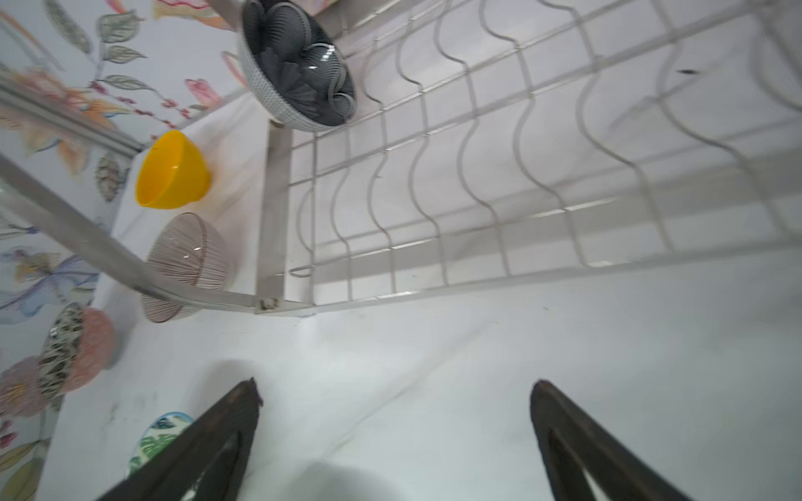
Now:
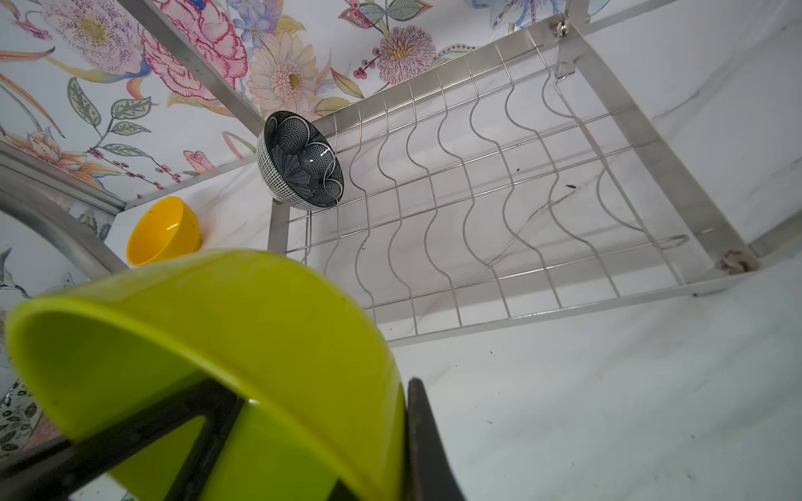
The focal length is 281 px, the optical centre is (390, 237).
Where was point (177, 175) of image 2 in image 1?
[185, 111]
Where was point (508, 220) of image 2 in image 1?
[587, 125]
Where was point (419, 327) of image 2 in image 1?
[449, 275]
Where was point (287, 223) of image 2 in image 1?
[290, 150]
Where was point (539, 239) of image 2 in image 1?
[642, 150]
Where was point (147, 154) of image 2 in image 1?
[149, 86]
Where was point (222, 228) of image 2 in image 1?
[230, 164]
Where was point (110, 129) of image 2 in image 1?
[104, 57]
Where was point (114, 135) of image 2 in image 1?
[110, 64]
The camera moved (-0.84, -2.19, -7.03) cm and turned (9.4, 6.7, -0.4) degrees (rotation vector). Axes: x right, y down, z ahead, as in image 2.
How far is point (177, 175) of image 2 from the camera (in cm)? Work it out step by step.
Same point in image 1: (185, 111)
Lens distortion: small, but non-square pixels can throw off triangulation
Estimated depth ≈ 60.5 cm
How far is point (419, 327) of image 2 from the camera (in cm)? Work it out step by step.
Same point in image 1: (449, 275)
Lens distortion: small
With the camera's turn undone = (449, 275) rotated by (-9.4, -6.7, 0.4) degrees = (416, 323)
Shift in y = 323 - 327 = -4 px, too small to triangulate
Estimated depth ≈ 28.2 cm
